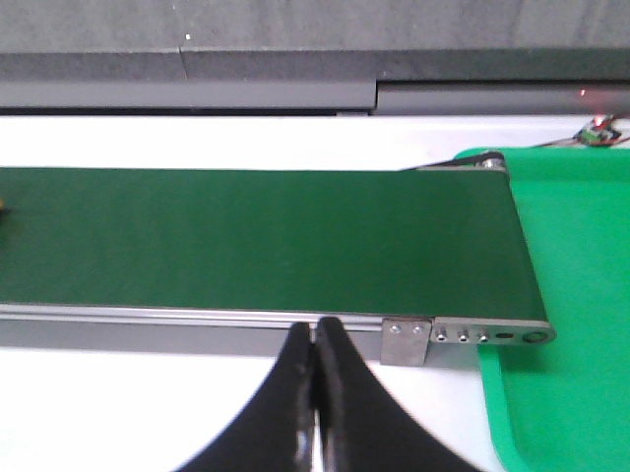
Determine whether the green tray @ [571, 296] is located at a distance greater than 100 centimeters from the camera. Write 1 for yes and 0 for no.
0
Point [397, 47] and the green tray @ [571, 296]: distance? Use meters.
approx. 0.295 meters
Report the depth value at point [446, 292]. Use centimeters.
approx. 33.9 centimeters
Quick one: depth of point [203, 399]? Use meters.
approx. 0.369 meters
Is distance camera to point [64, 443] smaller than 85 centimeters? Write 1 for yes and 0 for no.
1
